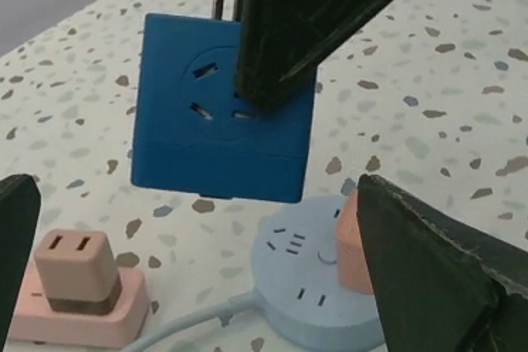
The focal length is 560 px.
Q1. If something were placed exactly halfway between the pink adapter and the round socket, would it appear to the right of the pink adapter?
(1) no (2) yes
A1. 2

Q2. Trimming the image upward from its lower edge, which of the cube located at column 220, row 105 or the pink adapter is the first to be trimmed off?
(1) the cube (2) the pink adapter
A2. 2

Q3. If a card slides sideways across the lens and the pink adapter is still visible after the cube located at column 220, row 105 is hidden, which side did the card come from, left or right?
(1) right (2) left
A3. 1

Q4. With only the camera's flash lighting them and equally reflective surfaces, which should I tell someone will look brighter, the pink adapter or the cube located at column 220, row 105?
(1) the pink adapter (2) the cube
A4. 2

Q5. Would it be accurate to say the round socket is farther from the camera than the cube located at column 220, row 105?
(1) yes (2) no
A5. 1

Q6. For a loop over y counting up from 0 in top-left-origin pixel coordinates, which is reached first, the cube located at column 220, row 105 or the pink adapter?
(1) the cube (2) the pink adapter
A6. 1

